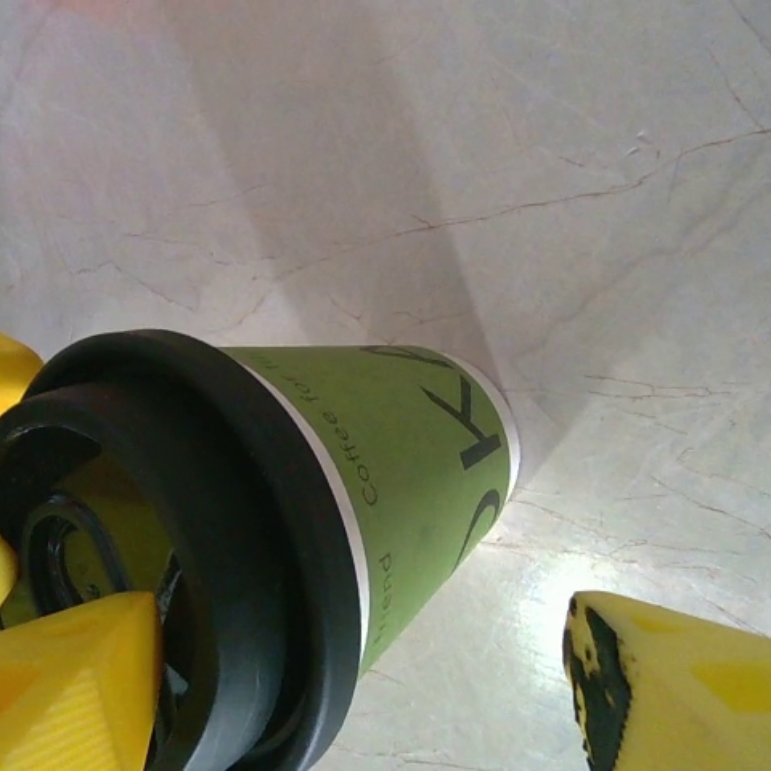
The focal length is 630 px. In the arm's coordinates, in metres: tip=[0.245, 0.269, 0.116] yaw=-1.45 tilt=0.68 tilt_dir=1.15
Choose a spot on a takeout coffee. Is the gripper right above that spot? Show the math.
Takeout coffee: pixel (378, 468)
Going straight down, the gripper lands at: (364, 625)
Error right in the picture ≈ -0.007 m (measured in the arm's xy plane; from this camera angle, the point appears right of the landing spot)
Error up in the picture ≈ 0.020 m
Picture right, in the arm's axes = (cos(yaw), sin(yaw)) = (cos(-1.45), sin(-1.45)) = (0.121, -0.993)
Picture up, in the arm's axes = (-sin(yaw), cos(yaw)) = (0.993, 0.121)
Move = error right × picture right + error up × picture up = -0.007 × (0.121, -0.993) + 0.020 × (0.993, 0.121) = (0.019, 0.009) m
New position = tip + move = (0.245, 0.269) + (0.019, 0.009) = (0.264, 0.278) m
Length of the move = √(0.019² + 0.009²) = 0.021 m
Lined up (within 0.02 m)? 0.021 ≥ 0.02, so no
